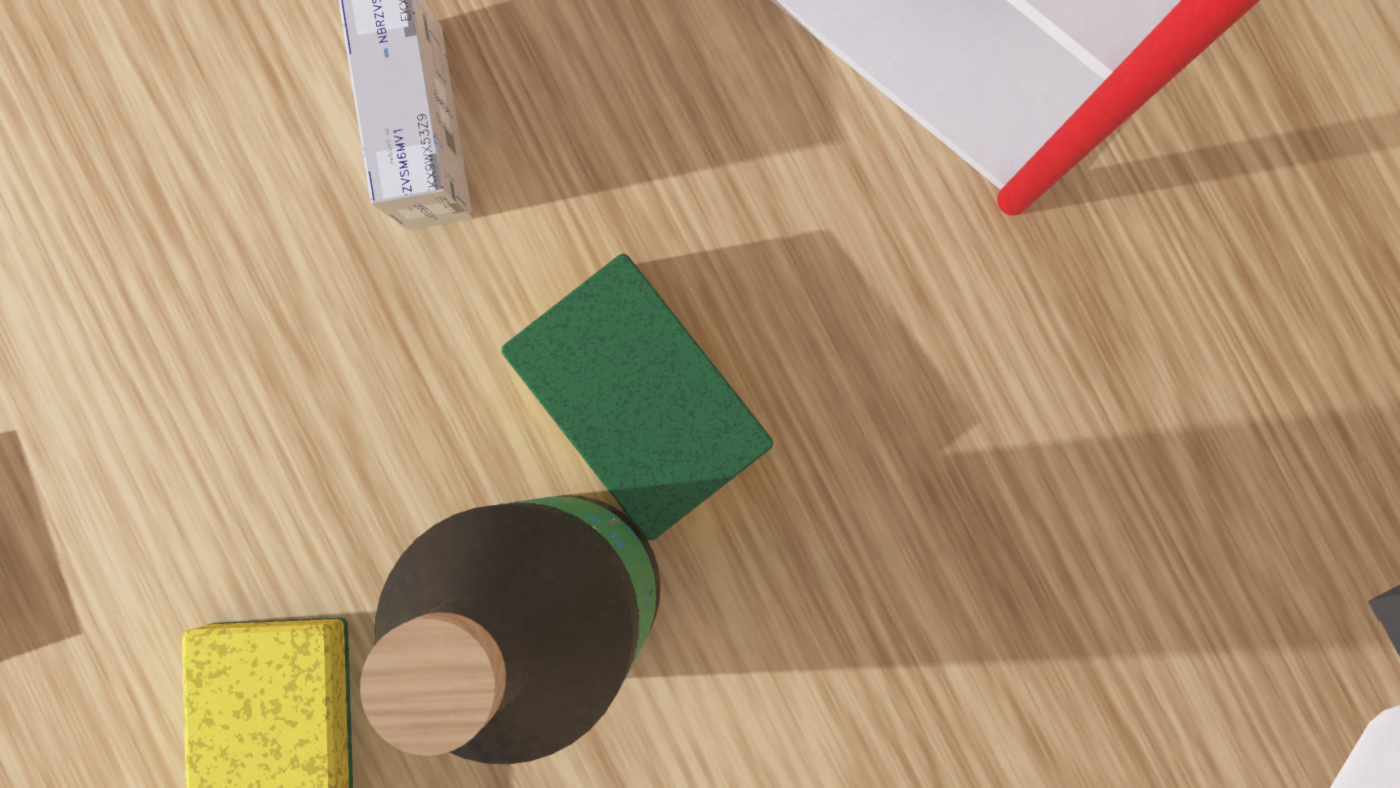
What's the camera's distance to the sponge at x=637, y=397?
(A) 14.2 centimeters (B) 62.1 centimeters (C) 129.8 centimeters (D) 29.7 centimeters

(B)

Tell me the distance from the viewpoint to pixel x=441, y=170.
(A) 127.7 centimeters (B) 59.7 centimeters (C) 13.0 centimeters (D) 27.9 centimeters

(B)

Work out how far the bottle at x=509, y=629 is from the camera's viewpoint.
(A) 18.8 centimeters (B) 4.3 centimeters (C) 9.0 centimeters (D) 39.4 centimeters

(D)

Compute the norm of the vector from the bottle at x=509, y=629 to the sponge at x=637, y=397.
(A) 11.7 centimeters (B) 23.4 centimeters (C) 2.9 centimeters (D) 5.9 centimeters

(B)

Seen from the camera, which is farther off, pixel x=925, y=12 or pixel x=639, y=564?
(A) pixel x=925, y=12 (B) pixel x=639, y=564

(A)

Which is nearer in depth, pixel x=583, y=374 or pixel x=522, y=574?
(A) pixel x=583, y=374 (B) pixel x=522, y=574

(B)

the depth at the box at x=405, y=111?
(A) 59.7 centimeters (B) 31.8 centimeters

(A)

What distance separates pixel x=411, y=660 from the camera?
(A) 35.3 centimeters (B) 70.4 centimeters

(A)

